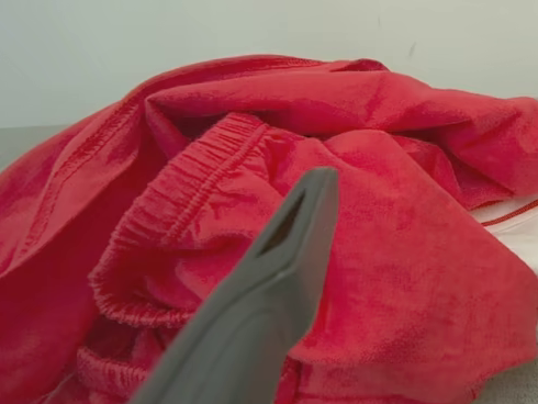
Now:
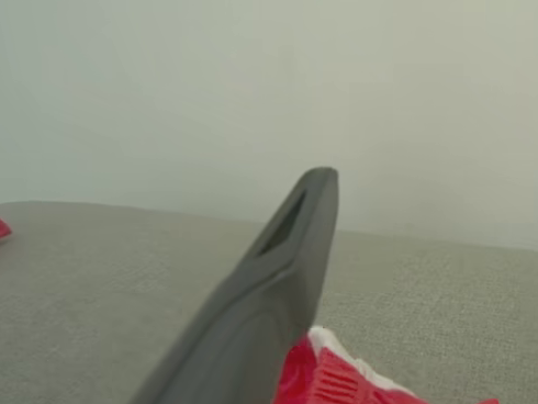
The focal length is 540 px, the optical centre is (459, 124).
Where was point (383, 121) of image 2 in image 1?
[278, 10]
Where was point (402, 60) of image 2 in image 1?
out of view
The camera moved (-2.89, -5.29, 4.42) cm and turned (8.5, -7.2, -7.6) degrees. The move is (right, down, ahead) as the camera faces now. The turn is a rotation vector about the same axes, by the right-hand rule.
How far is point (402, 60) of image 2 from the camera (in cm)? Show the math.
Same point in image 1: out of view, so can't triangulate
Estimated depth: about 56.2 cm
